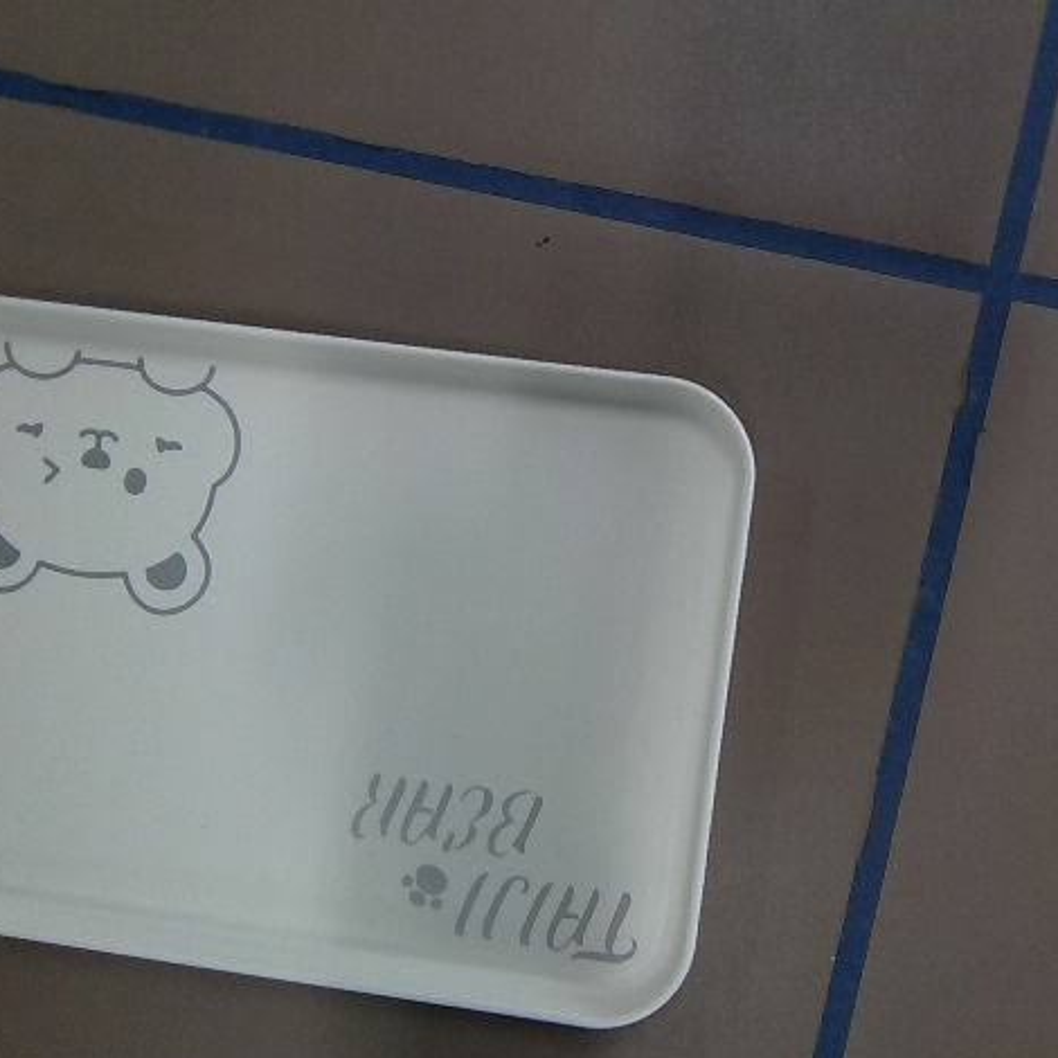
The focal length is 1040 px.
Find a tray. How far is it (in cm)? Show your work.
Location: (325, 642)
Endpoints: (263, 975), (340, 340)
Size in the image = sqrt((340 - 263)**2 + (975 - 340)**2) = 640 px
Physical size ~ 22.4 cm
Depth = focal length * physical size / size in the image = 1040 * 22.4 / 640 = 36.4 cm
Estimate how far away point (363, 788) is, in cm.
36.8
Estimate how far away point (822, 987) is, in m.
0.361
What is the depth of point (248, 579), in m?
0.371
